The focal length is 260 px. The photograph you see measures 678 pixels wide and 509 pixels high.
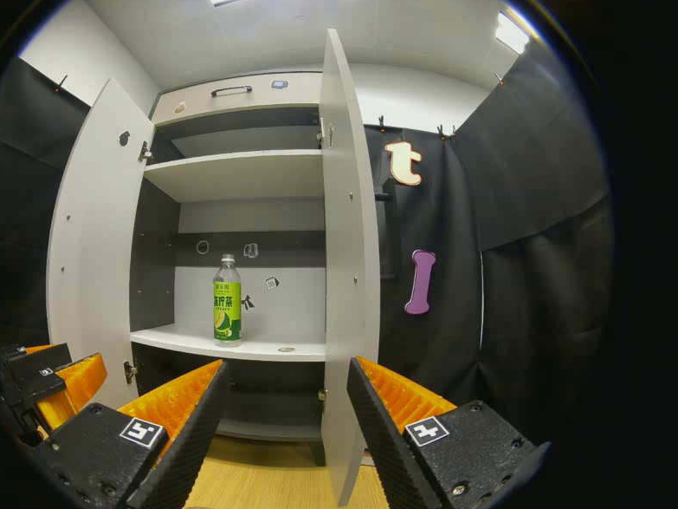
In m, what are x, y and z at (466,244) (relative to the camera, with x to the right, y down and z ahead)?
(0.609, -0.065, 1.115)

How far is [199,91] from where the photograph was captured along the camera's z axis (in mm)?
501

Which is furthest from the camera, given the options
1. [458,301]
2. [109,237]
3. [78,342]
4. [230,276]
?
[458,301]

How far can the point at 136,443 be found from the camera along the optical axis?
0.128 ft

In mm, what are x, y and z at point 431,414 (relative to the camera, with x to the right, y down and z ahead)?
(45, 74, 84)

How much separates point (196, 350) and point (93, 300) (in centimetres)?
24.0

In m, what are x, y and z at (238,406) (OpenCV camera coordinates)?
(-0.228, 0.428, 0.509)

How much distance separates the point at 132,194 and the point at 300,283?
53.5 cm

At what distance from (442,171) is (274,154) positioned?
958 millimetres

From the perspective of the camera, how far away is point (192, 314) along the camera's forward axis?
700 mm

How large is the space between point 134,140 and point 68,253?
354 millimetres

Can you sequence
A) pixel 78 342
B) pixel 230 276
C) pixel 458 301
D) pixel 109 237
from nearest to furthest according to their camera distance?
pixel 78 342 < pixel 109 237 < pixel 230 276 < pixel 458 301

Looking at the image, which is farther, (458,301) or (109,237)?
(458,301)

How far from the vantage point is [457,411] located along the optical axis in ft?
0.251

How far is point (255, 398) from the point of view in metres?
0.563

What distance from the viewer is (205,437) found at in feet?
0.246

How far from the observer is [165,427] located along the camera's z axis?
6.0 centimetres

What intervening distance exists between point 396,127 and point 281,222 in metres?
0.883

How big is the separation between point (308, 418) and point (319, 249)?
52.1cm

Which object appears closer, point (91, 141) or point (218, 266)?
point (91, 141)

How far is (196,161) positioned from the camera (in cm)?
47.9

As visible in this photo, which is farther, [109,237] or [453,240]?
[453,240]

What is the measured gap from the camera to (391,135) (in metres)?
1.141
